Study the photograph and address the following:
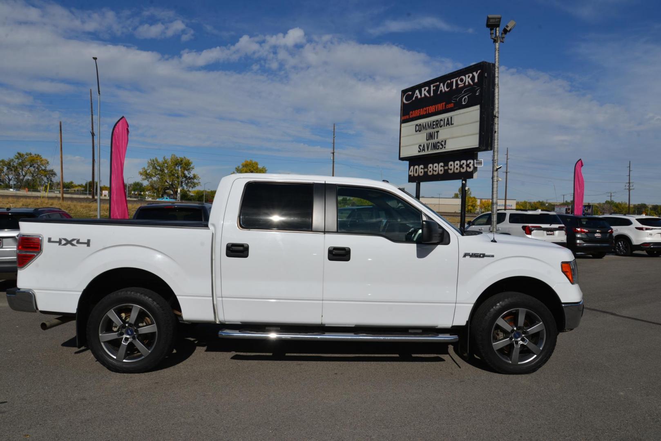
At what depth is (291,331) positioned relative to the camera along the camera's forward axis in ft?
15.2

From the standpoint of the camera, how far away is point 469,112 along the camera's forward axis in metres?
14.5

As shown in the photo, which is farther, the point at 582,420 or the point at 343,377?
the point at 343,377

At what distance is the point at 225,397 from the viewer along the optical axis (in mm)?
4105

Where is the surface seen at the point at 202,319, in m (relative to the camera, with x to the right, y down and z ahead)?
(-1.26, 0.97, 4.62)

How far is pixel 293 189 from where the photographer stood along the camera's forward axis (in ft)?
15.6

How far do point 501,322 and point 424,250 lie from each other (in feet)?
3.51

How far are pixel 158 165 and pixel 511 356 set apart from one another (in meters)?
71.8

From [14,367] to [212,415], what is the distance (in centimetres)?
244

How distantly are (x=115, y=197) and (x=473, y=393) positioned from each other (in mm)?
13556

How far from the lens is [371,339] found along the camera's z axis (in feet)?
14.8

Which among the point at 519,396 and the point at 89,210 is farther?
the point at 89,210

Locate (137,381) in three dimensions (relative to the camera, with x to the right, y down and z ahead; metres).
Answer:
(-1.84, 1.53, 4.47)

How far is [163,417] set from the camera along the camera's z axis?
3.69 metres

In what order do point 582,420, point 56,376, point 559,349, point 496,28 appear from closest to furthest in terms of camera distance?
point 582,420, point 56,376, point 559,349, point 496,28

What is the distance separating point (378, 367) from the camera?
496 centimetres

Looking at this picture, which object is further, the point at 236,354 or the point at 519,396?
the point at 236,354

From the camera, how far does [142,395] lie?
414 centimetres

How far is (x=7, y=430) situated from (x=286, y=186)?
9.81ft

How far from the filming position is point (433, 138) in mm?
15938

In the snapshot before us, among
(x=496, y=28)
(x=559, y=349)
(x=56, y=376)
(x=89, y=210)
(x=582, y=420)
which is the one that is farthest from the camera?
(x=89, y=210)

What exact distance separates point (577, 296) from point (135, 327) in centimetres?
444

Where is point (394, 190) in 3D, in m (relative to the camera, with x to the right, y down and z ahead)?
(0.66, -0.31, 4.84)
